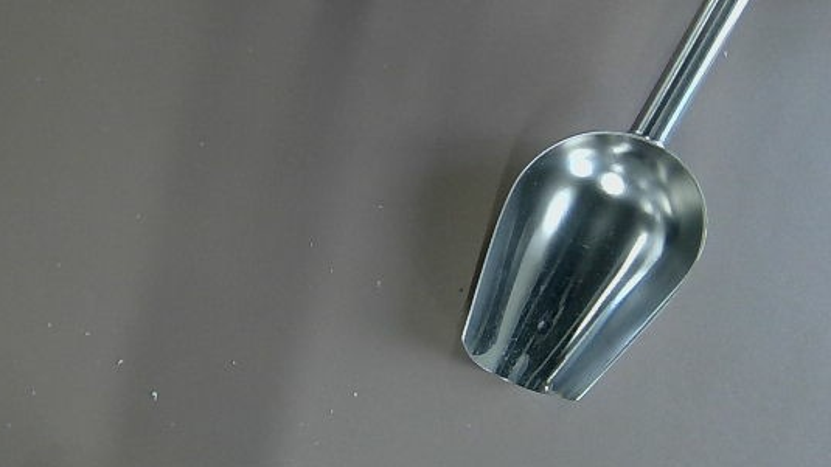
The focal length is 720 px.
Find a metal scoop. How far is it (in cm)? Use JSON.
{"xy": [601, 222], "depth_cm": 36.6}
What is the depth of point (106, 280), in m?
0.406
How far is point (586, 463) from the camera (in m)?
0.396
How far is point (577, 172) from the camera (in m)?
0.359
